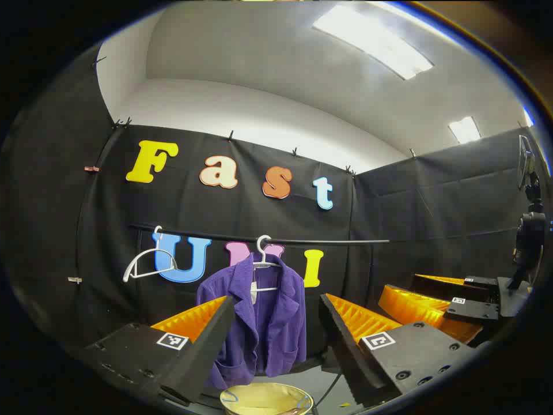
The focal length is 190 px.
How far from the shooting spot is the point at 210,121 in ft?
4.982

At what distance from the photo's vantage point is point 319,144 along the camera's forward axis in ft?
6.364

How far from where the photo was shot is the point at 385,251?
0.883 metres

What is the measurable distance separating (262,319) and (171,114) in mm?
1944

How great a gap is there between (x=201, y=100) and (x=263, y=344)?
228.3 cm

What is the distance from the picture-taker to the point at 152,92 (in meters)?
1.356

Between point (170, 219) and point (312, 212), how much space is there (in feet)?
2.931

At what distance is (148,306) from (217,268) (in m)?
0.477

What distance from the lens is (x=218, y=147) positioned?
1116mm

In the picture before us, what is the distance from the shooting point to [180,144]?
1.001 metres

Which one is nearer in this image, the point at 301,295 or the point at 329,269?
the point at 301,295

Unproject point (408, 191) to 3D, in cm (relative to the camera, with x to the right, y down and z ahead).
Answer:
(84.0, -12.4, 95.8)

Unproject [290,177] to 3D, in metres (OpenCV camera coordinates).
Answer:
(0.099, -0.236, 1.268)

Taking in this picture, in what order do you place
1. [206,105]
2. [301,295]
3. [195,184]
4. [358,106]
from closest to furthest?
[301,295] → [195,184] → [206,105] → [358,106]

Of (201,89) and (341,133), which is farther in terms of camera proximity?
(341,133)

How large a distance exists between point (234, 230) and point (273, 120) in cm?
151.0

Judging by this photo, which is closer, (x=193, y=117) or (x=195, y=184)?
(x=195, y=184)

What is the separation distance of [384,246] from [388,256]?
2.75 inches

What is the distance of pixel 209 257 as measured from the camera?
2.884 ft

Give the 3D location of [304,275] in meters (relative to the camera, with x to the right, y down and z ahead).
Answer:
(0.175, 0.482, 1.068)

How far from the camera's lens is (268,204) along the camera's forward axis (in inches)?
44.43

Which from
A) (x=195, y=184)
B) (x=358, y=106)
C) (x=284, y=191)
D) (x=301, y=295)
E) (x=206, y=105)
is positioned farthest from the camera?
(x=358, y=106)

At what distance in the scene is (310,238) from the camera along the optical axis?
1.173 meters
